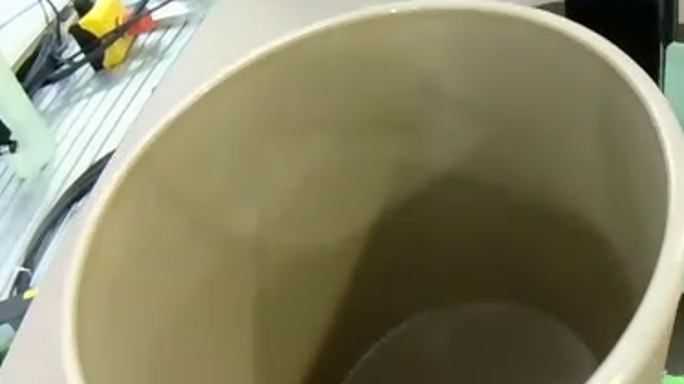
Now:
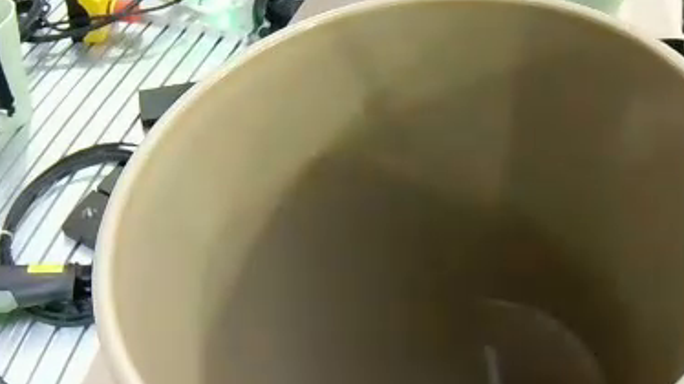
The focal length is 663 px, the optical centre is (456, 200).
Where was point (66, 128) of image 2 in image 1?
[86, 152]
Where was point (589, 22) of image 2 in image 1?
moved
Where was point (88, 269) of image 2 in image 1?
hidden
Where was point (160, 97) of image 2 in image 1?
hidden
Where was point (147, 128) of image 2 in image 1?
hidden
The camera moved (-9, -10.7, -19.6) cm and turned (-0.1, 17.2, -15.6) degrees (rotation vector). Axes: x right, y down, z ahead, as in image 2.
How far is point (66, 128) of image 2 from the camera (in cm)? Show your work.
Match in image 1: (86, 152)
Lens distortion: too large to triangulate
Depth ~ 72.5 cm
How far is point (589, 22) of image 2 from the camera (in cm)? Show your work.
Match in image 1: it moved, so can't triangulate
Depth ~ 10.3 cm
